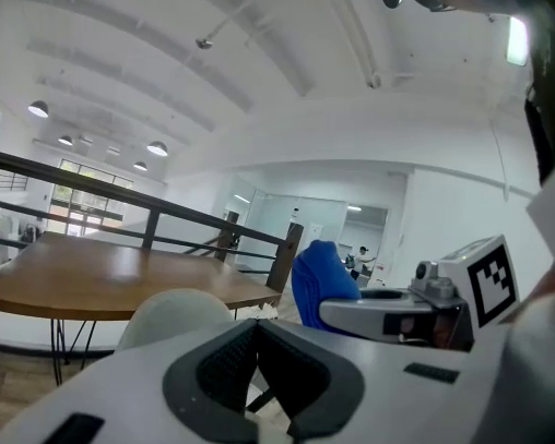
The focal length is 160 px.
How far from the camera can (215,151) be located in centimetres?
369.3

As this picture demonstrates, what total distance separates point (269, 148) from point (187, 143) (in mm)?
3413

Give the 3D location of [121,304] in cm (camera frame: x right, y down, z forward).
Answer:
(-34.3, 18.1, 24.1)

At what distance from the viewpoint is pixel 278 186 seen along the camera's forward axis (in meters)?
4.650

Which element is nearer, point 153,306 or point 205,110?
point 153,306

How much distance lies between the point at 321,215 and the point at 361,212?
0.903m

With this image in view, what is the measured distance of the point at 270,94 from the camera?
2.813 m

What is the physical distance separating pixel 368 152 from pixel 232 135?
2918 mm

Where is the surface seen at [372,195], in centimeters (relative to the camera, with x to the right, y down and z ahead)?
(193.9, -55.7, 324.6)

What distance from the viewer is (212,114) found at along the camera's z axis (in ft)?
11.311

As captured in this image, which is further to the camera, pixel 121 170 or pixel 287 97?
pixel 121 170

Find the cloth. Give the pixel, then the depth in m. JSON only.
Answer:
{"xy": [320, 279], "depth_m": 0.151}

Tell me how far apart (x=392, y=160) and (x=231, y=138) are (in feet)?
10.461

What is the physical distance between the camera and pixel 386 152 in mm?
1646

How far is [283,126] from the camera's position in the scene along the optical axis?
265.6 cm

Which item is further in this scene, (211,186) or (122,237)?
(211,186)

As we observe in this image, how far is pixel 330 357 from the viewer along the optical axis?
0.177 feet

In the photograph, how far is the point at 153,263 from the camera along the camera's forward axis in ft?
1.868
